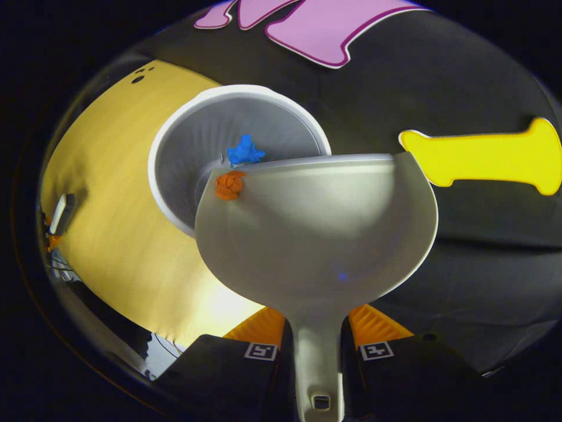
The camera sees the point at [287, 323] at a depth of 0.098 meters.
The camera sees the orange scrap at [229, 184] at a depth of 0.196 meters.
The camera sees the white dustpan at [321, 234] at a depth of 0.174 meters.
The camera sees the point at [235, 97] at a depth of 0.222 meters.
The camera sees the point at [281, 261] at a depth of 0.171 meters.
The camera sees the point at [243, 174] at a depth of 0.205 meters.
